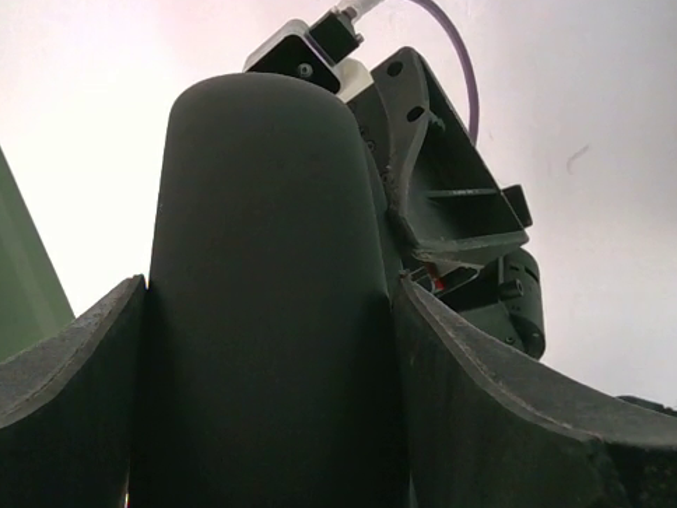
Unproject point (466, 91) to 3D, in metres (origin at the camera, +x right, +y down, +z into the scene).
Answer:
(0.145, -0.187, 0.702)

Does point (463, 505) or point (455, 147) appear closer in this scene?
point (463, 505)

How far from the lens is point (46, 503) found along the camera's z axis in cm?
7.9

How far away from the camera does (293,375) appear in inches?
5.02

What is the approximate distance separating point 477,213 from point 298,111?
0.120 metres

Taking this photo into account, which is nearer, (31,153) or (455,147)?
(455,147)

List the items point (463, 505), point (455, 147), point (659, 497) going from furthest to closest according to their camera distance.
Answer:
1. point (455, 147)
2. point (463, 505)
3. point (659, 497)

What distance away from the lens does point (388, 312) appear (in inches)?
5.76

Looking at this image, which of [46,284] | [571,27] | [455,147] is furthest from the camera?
[46,284]

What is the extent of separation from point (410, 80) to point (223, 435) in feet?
0.596

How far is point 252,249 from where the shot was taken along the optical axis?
134 mm

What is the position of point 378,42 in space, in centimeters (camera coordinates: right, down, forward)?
(4.5, -24.8, 70.4)

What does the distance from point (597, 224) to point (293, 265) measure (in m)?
0.676

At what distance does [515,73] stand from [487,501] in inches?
26.01

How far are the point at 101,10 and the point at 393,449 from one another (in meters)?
0.801

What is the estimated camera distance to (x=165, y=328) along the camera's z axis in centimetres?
12.9

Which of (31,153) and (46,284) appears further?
(46,284)

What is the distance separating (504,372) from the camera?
93mm

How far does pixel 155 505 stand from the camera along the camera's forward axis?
0.121 meters

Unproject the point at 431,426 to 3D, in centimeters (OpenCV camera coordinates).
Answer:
(1.8, 3.3, 12.1)

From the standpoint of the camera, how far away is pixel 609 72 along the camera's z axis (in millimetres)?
659

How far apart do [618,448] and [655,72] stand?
69.5 cm

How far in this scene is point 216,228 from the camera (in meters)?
0.136
